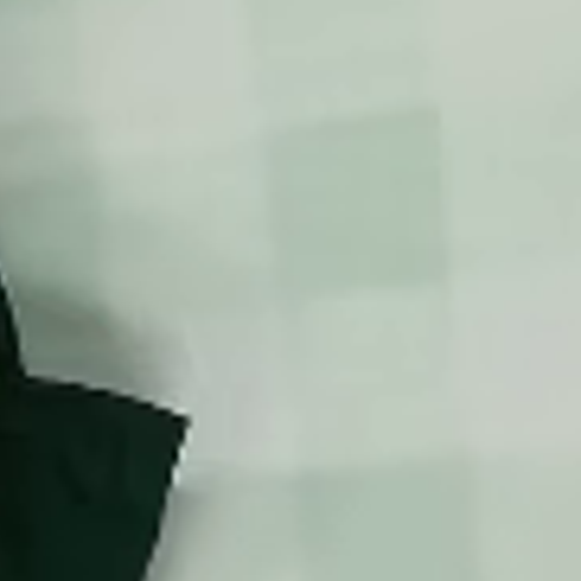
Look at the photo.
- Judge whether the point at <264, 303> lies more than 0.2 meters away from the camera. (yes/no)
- Yes
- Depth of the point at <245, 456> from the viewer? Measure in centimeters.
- ~35.6 centimeters
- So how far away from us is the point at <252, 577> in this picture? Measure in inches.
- ~14.0 inches
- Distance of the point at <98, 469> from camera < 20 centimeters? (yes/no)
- No
